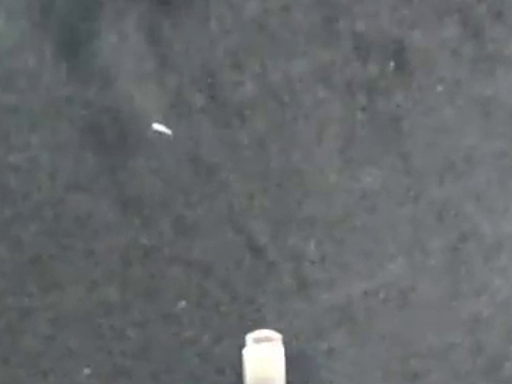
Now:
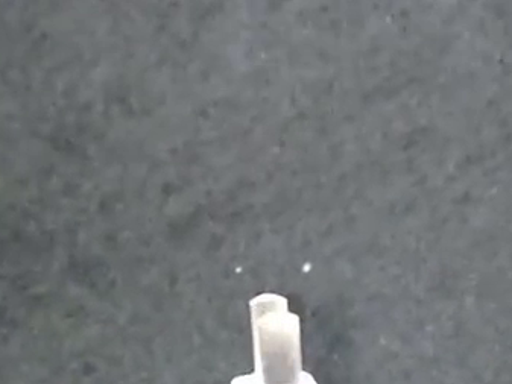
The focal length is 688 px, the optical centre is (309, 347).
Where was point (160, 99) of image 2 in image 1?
[431, 301]
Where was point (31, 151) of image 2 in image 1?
[310, 310]
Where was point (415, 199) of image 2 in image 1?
out of view
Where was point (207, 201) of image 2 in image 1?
out of view
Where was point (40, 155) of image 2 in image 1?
[316, 316]
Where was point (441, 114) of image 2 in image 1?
out of view
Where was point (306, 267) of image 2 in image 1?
out of view
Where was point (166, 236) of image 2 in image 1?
out of view
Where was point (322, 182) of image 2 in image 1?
out of view
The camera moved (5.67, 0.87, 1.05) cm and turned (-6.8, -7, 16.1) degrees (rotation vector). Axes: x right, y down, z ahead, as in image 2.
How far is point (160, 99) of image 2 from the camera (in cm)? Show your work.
Same point in image 1: (431, 301)
Lens distortion: small
Corrected for the turn = (431, 301) rotated by (6.8, 7, -16.1) degrees = (492, 170)
Shift in x = 492 - 160 = 332 px
Pixels from centre = 492 - 309 = 183 px
Depth = (focal length * move right - pixels from centre * move ahead) / shift = (688 * 5.67 - 183 * 1.05) / 332 = (3900.96 - 192.15) / 332 = 3708.81 / 332 = 11.2 cm
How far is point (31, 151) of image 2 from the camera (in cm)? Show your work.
Same point in image 1: (310, 310)
Lens distortion: small
Corrected for the turn = (310, 310) rotated by (6.8, 7, -16.1) degrees = (372, 217)
Shift in x = 372 - 31 = 341 px
Pixels from centre = 372 - 309 = 63 px
Depth = (focal length * move right - pixels from centre * move ahead) / shift = (688 * 5.67 - 63 * 1.05) / 341 = (3900.96 - 66.15) / 341 = 3834.81 / 341 = 11.2 cm
